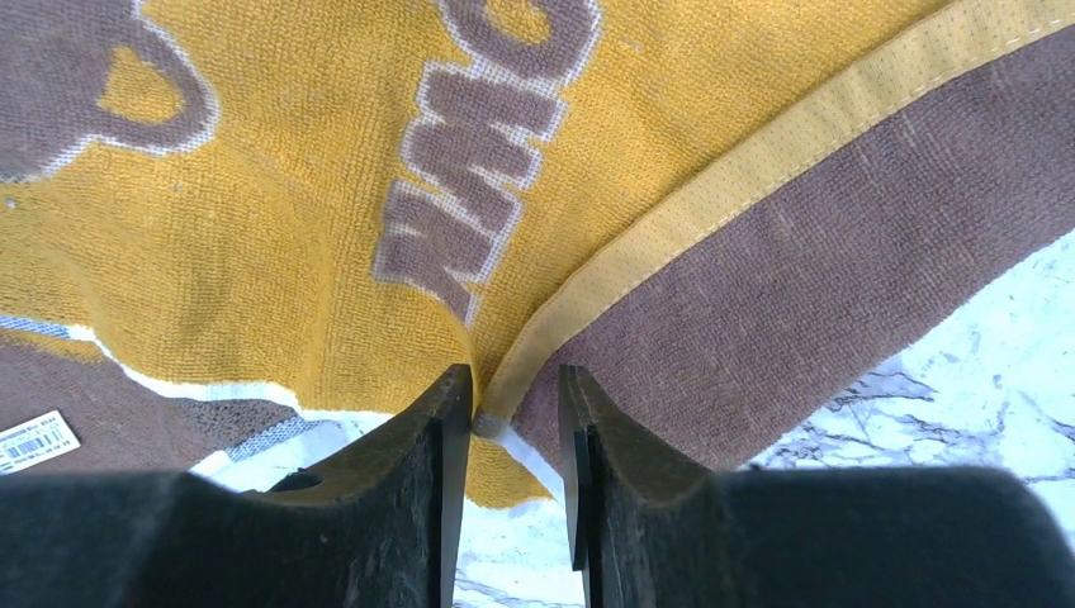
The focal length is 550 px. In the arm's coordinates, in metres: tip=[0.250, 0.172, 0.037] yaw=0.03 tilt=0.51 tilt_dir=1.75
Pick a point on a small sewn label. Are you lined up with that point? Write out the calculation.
Small sewn label: at (38, 440)
Going straight down, the gripper lands at: (520, 360)
Offset right in the picture ≈ -0.176 m
Offset up in the picture ≈ -0.044 m
Picture right, in the arm's axes = (cos(yaw), sin(yaw)) = (cos(0.03), sin(0.03)) = (1.000, 0.030)
Picture up, in the arm's axes = (-sin(yaw), cos(yaw)) = (-0.030, 1.000)
Move = offset right · picture right + offset up · picture up = -0.176 · (1.000, 0.030) + (-0.044) · (-0.030, 1.000) = (-0.175, -0.049) m
New position = tip + move = (0.250, 0.172) + (-0.175, -0.049) = (0.075, 0.123) m
Distance to move = √((-0.175)² + (-0.049)²) = 0.182 m
Lined up (within 0.02 m)? 0.182 ≥ 0.02, so no
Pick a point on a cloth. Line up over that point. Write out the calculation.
Cloth: at (341, 195)
Going straight down, the gripper lands at: (520, 360)
Offset right in the picture ≈ -0.049 m
Offset up in the picture ≈ 0.046 m
Picture right, in the arm's axes = (cos(yaw), sin(yaw)) = (cos(0.03), sin(0.03)) = (1.000, 0.030)
Picture up, in the arm's axes = (-sin(yaw), cos(yaw)) = (-0.030, 1.000)
Move = offset right · picture right + offset up · picture up = -0.049 · (1.000, 0.030) + 0.046 · (-0.030, 1.000) = (-0.050, 0.045) m
New position = tip + move = (0.250, 0.172) + (-0.050, 0.045) = (0.200, 0.217) m
Distance to move = √((-0.050)² + 0.045²) = 0.067 m
Lined up to begin with (within 0.02 m)? 0.067 ≥ 0.02, so no
